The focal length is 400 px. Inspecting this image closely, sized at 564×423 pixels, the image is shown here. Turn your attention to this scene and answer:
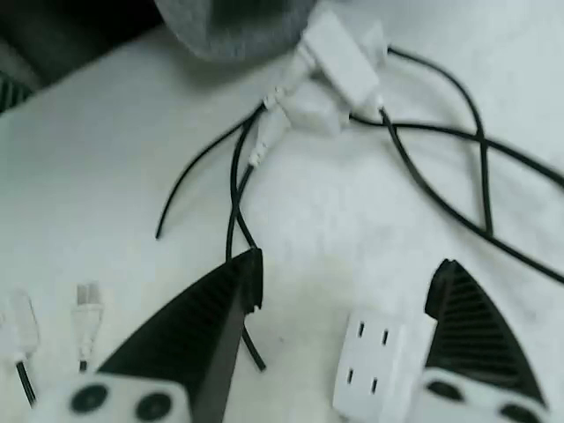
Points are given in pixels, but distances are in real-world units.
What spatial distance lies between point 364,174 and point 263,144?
0.07 metres

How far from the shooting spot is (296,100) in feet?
0.83

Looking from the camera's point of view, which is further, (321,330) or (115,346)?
(115,346)

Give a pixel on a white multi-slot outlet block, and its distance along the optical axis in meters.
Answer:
[374, 366], 0.200 meters

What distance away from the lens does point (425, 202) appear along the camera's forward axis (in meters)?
0.21

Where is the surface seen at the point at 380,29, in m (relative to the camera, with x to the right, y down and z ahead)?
(0.060, -0.103, 0.234)

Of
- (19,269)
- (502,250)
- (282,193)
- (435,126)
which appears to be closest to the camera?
(502,250)

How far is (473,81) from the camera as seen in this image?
21.9 centimetres

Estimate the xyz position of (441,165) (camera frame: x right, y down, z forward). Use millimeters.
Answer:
(87, -22, 214)

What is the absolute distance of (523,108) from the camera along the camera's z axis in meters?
0.20

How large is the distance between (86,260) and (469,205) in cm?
28.6

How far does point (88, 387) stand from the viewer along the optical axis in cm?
7.4

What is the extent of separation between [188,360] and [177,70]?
0.31 meters

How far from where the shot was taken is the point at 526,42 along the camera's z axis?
21.2 centimetres

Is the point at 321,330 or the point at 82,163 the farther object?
the point at 82,163

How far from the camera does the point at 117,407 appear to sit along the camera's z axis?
0.230 ft

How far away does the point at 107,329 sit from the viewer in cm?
29.5

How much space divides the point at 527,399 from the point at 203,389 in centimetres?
6.1
